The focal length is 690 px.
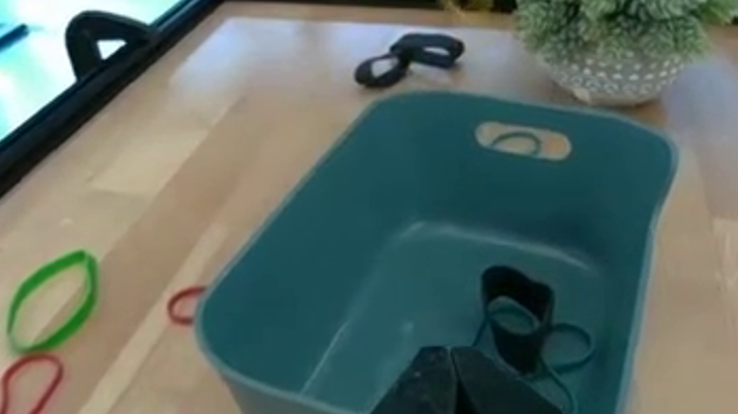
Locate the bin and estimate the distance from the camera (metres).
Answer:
[316,275], 0.301 metres

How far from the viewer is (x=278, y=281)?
0.894 feet

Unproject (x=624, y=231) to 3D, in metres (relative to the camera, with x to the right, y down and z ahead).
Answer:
(0.122, 0.012, 0.327)

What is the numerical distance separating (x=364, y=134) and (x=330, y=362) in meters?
0.109

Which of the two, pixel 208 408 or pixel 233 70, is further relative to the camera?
pixel 233 70

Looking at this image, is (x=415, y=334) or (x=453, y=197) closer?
(x=415, y=334)

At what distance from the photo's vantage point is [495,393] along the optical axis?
8.5 cm

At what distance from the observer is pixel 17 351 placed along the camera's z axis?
0.323m

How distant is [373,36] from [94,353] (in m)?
0.403

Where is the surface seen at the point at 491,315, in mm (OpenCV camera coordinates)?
(56, 50, 311)

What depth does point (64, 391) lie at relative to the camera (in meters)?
0.302

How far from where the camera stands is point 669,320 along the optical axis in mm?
326

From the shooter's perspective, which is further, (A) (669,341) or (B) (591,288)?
(B) (591,288)

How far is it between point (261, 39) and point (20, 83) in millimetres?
2433

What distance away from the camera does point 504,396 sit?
84mm

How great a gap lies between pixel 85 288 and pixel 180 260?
0.051 meters

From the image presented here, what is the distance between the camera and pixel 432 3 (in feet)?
2.210

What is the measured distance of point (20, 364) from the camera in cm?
31.6
